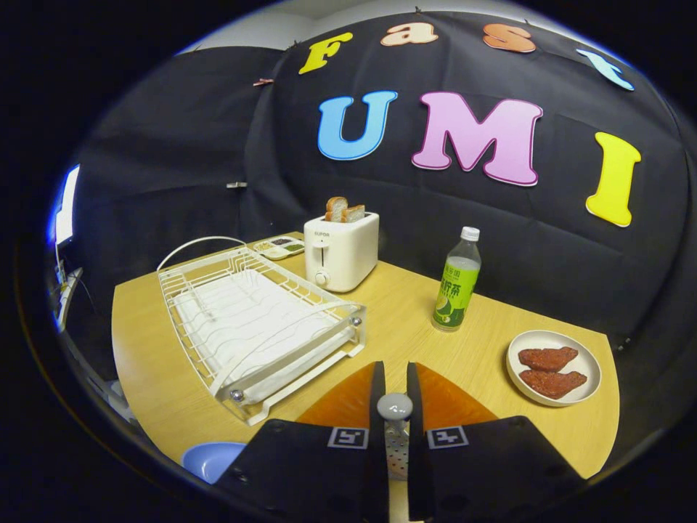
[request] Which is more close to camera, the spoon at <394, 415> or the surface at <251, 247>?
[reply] The closer one is the spoon at <394, 415>.
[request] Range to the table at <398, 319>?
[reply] It's roughly 43.3 cm from the lens.
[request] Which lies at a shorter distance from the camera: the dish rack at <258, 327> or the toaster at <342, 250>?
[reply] The dish rack is closest.
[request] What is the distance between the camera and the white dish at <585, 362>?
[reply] The depth is 22.4 cm.
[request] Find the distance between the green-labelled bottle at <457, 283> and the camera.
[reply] Around 35.1 cm.
